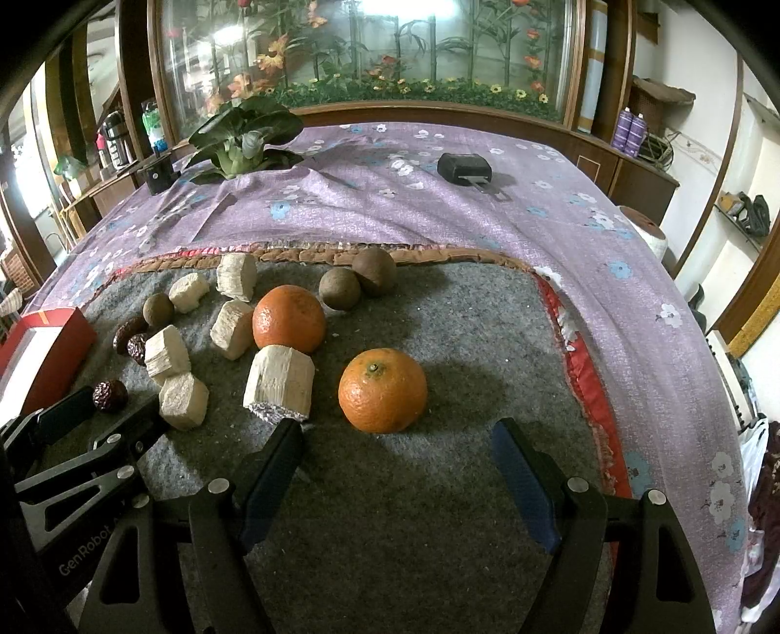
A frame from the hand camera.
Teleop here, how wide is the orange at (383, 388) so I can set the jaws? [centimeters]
approximately 3.2 cm

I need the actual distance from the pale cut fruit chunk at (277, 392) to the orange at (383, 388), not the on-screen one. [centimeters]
approximately 3.9 cm

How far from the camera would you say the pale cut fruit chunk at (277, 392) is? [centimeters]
approximately 10.4 cm

